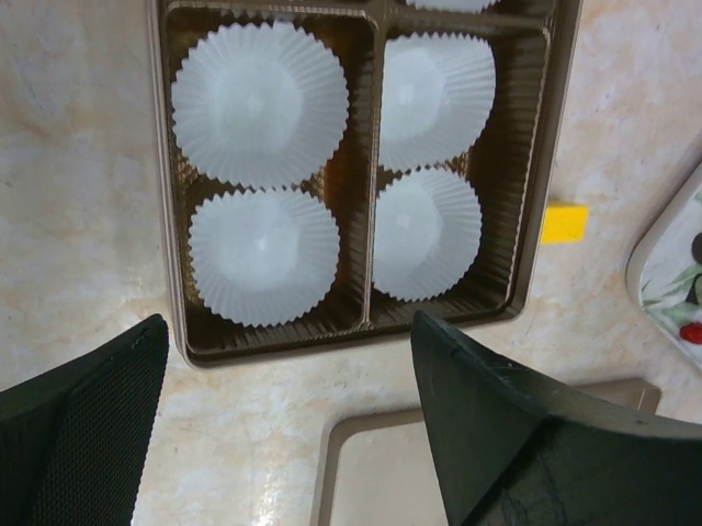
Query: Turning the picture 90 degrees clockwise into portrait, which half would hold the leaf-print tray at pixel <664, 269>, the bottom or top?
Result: bottom
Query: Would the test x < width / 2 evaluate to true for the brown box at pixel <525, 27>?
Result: no
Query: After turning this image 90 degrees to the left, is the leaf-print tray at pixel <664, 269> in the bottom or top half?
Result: top
